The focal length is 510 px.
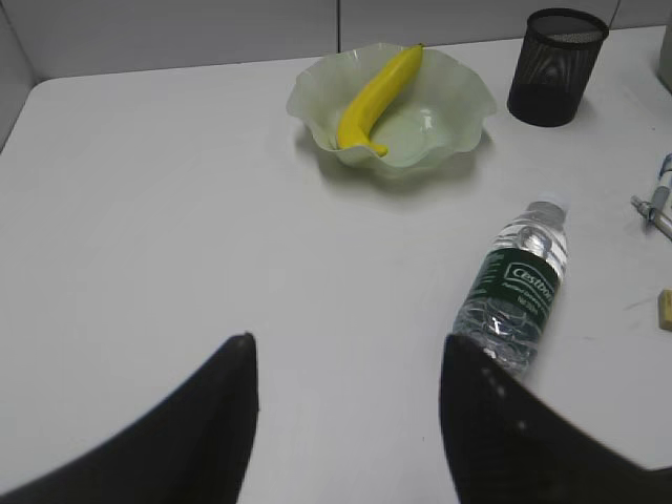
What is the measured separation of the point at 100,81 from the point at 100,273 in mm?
330

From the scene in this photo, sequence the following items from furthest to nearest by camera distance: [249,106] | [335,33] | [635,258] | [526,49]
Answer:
[335,33] → [249,106] → [526,49] → [635,258]

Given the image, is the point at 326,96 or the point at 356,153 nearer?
the point at 356,153

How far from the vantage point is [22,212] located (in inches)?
19.93

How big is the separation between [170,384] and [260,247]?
144mm

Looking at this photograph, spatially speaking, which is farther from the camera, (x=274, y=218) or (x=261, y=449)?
(x=274, y=218)

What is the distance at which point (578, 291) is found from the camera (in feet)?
1.424

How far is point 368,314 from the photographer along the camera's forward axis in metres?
0.420

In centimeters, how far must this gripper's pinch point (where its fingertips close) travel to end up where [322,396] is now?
26.7

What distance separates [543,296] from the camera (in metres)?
0.370

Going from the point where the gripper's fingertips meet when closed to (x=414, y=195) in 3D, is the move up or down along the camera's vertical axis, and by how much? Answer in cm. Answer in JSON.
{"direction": "up", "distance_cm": 6.8}

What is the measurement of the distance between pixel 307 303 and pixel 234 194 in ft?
0.508

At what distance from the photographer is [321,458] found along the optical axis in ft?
1.129

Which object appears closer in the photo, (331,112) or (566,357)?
(566,357)

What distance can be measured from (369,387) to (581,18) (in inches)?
18.26

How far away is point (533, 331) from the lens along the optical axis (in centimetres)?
35.6

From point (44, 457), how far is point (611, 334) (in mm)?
419

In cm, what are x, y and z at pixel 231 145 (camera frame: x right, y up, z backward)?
(-11.7, 9.7, -57.5)

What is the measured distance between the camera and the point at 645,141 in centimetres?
57.0

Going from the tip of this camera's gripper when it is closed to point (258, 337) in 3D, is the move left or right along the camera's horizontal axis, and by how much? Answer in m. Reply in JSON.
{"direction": "left", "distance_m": 0.063}

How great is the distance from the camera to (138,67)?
2.227 ft

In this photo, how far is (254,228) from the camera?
48.8 cm

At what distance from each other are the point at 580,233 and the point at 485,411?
0.439 metres

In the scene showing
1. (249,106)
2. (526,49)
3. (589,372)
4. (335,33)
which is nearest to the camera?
(589,372)

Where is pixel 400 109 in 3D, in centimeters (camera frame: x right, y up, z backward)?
(7.6, 14.4, -60.9)

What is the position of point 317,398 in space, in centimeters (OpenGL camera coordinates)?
(-1.4, -12.0, -37.2)

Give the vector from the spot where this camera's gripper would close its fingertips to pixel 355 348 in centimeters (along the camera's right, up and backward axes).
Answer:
(1.2, -5.8, -27.9)
